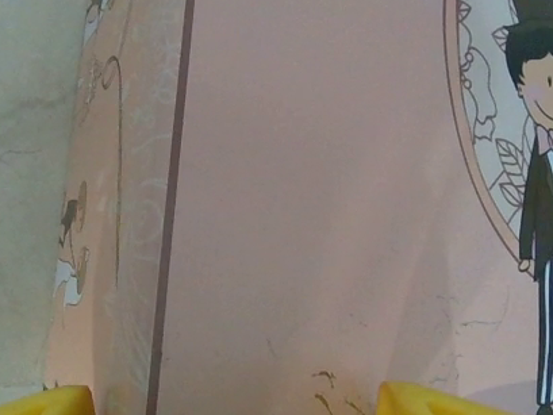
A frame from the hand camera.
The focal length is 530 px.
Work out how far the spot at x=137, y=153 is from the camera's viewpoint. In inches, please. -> 3.2 inches
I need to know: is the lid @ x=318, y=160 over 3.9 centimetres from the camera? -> Yep
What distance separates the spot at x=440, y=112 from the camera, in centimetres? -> 11.3 centimetres
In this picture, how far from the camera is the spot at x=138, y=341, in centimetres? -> 7.6 centimetres
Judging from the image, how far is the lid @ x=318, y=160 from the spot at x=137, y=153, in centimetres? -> 3.2 centimetres
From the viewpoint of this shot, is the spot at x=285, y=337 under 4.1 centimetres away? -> Nope
